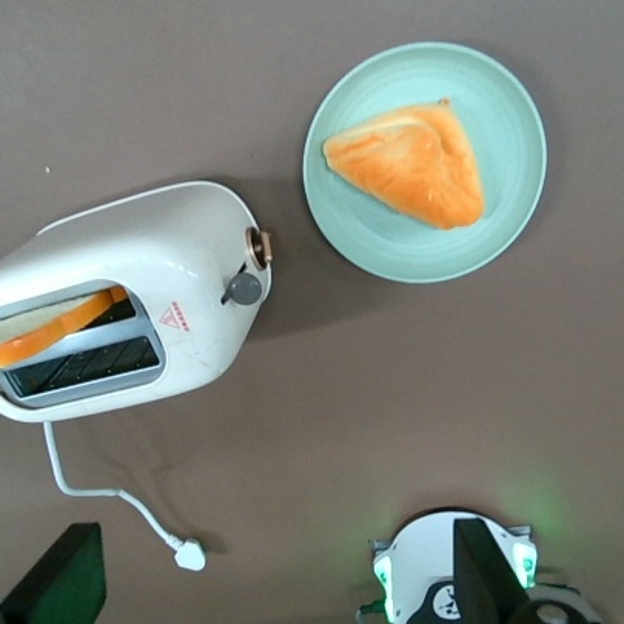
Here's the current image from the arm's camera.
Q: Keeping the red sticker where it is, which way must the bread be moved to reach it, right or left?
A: right
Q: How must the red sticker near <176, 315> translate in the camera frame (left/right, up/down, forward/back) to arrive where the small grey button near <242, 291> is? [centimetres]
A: right: 4.5 cm; up: 1.7 cm; forward: 1.0 cm
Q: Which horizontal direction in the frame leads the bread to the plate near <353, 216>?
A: right
